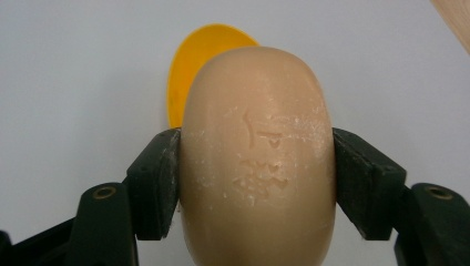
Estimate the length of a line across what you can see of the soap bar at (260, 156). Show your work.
True size ≈ 5.4 cm
Edge pixels: (180, 156), (334, 156)
Size in pixels = 334 - 180 = 154 px
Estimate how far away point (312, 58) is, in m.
0.233
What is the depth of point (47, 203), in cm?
17.6
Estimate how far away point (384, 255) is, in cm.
17.3
